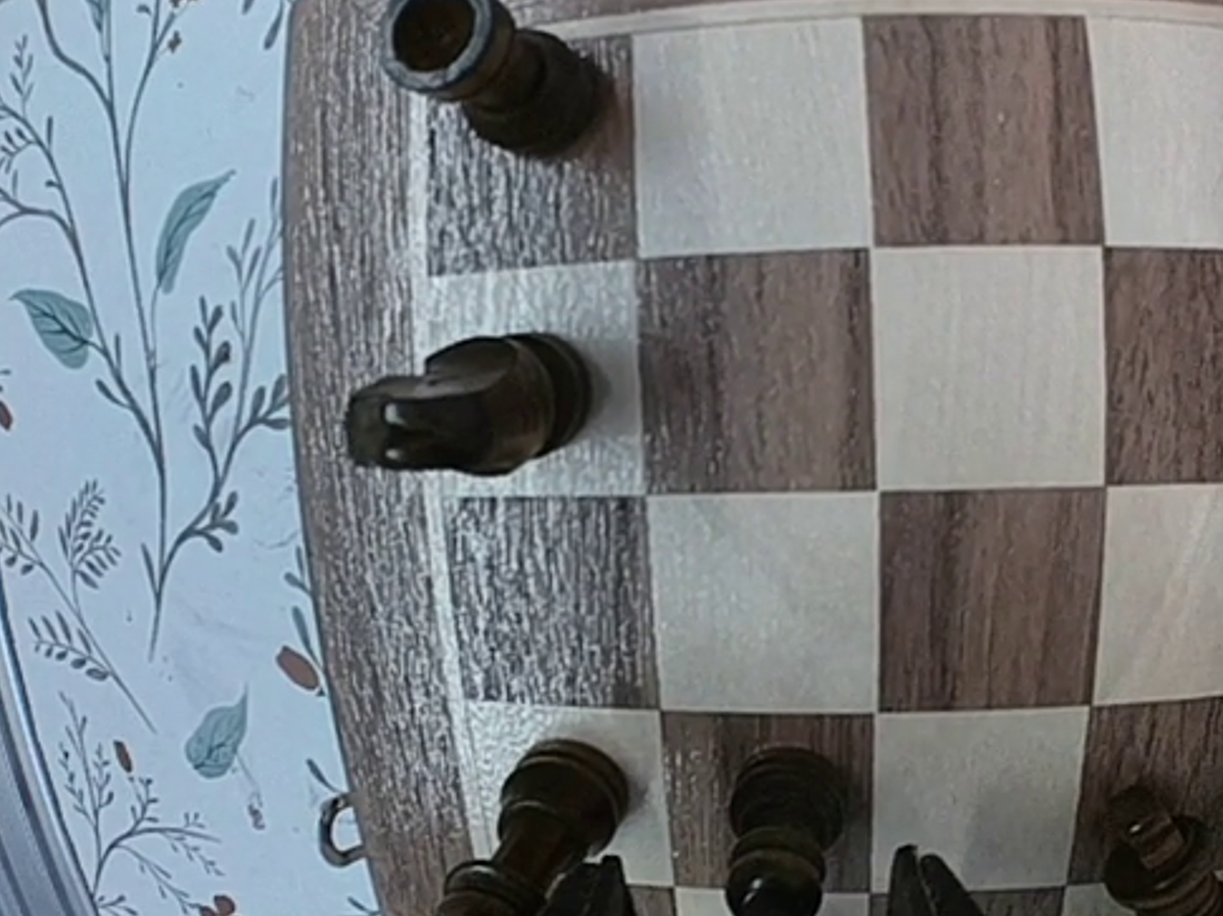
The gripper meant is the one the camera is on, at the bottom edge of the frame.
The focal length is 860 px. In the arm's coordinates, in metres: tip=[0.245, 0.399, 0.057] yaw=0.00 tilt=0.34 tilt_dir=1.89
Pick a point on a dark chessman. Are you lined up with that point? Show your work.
Dark chessman: pixel (788, 816)
Going straight down, the gripper lands at: (754, 895)
Gap right in the image: about 0.003 m
Gap up in the image: about 0.004 m
Image right, in the arm's axes = (cos(yaw), sin(yaw)) = (cos(0.00), sin(0.00)) = (1.000, 0.000)
Image up, in the arm's axes = (-sin(yaw), cos(yaw)) = (0.000, 1.000)
Move = gap right * image right + gap up * image up = 0.003 * (1.000, 0.000) + 0.004 * (0.000, 1.000) = (0.003, 0.004) m
Goal = tip + move = (0.245, 0.399) + (0.003, 0.004) = (0.248, 0.403) m
Distance to move = sqrt(0.003^2 + 0.004^2) = 0.005 m
Lined up (within 0.02 m)? 0.005 < 0.02, so yes
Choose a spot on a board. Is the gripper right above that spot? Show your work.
Board: pixel (349, 616)
Going straight down, the gripper lands at: (754, 895)
Gap right in the image: about -0.064 m
Gap up in the image: about 0.026 m
Image right, in the arm's axes = (cos(yaw), sin(yaw)) = (cos(0.00), sin(0.00)) = (1.000, 0.000)
Image up, in the arm's axes = (-sin(yaw), cos(yaw)) = (0.000, 1.000)
Move = gap right * image right + gap up * image up = -0.064 * (1.000, 0.000) + 0.026 * (0.000, 1.000) = (-0.064, 0.026) m
Goal = tip + move = (0.245, 0.399) + (-0.064, 0.026) = (0.181, 0.425) m
Distance to move = sqrt((-0.064)^2 + 0.026^2) = 0.069 m
Lined up (within 0.02 m)? 0.069 >= 0.02, so no
